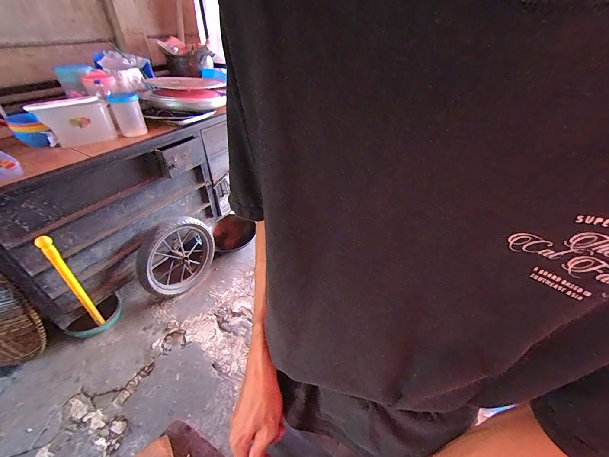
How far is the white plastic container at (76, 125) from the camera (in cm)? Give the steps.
Edges: (23, 107), (117, 136)
Physical size ≈ 43.4 cm
Size in the image = √((117 - 23)² + (136 - 107)²) = 98 px
Focal length ≈ 270 px
Distance = focal length × physical size / size in the image = 270 × 43.4 / 98 = 119.6 cm
